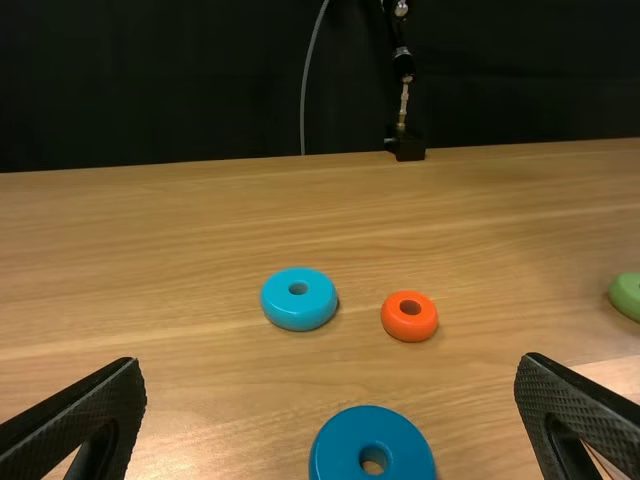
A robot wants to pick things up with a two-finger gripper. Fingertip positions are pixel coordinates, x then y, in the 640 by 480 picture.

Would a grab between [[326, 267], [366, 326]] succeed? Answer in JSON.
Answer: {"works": false, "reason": "slips"}

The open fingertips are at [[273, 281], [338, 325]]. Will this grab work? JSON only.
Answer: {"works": true}

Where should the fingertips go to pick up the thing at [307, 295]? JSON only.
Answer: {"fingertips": [[248, 306], [349, 303]]}

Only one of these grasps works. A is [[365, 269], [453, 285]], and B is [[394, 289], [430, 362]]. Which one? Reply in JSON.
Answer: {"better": "B", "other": "misses"}

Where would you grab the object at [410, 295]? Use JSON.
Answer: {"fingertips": [[366, 313], [450, 331]]}

